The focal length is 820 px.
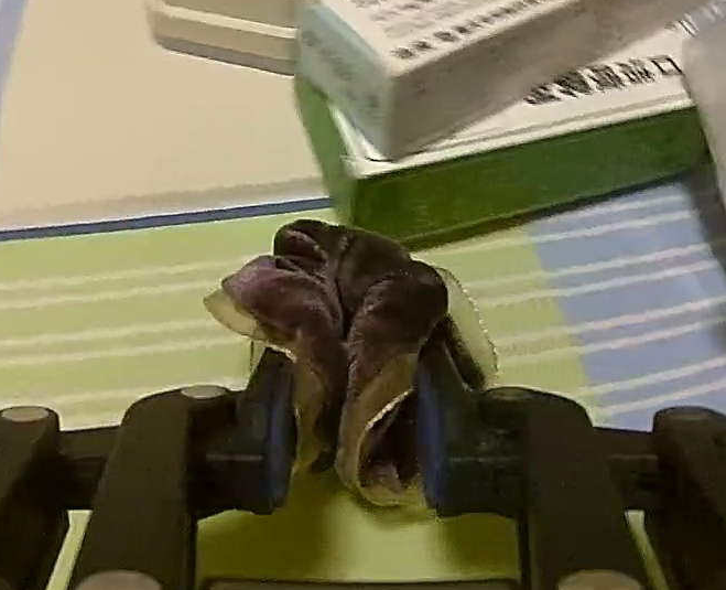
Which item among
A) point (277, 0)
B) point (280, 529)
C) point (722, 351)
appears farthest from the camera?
point (277, 0)

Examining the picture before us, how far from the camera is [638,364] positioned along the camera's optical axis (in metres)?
0.193

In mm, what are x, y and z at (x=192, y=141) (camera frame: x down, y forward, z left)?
(-43, 227, 48)

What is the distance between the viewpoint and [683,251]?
8.36 inches

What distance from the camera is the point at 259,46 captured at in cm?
23.9

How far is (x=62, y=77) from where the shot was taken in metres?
0.238

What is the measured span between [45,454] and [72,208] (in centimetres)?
13.2

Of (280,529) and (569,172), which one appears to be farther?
(569,172)

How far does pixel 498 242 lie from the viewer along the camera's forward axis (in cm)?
21.3

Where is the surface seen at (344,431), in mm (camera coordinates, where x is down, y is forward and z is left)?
(22, 133, 3)

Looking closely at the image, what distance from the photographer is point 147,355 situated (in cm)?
18.9

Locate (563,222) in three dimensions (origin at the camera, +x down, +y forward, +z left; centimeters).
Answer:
(-1.9, 21.8, -5.4)

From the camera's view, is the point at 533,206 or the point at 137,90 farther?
the point at 137,90

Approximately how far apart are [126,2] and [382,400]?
0.634 ft

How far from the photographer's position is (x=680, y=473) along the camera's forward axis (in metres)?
0.088

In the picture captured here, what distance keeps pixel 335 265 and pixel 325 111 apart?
0.208ft

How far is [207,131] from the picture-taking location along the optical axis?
229mm

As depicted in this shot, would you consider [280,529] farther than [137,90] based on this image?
No

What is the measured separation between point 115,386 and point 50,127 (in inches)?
3.50

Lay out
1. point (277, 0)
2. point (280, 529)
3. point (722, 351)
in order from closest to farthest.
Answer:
point (280, 529), point (722, 351), point (277, 0)

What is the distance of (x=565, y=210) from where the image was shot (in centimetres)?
22.0

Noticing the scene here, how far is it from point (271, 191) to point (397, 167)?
4.7cm

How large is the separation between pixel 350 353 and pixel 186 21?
149mm
